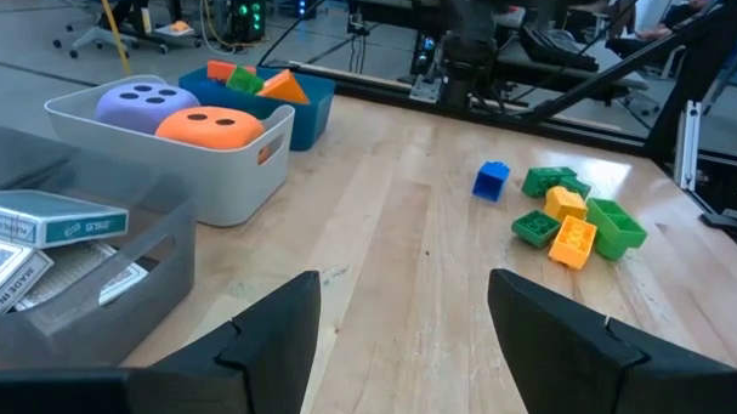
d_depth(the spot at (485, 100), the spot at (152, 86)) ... 35 cm
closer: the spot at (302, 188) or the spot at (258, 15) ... the spot at (302, 188)
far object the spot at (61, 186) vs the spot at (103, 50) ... the spot at (103, 50)
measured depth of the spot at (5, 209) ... 25 cm
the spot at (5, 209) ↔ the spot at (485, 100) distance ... 72 cm
